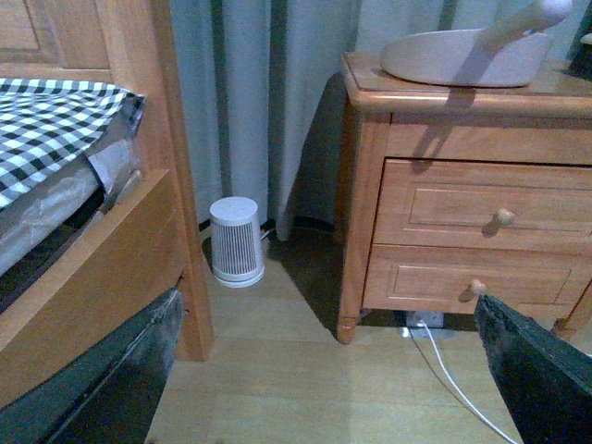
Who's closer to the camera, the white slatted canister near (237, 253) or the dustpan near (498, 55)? dustpan
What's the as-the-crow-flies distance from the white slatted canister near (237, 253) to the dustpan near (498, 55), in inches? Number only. 24.1
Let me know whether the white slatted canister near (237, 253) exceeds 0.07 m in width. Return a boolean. true
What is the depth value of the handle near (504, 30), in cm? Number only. 41.4
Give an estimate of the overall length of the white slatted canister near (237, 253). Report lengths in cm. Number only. 21.1
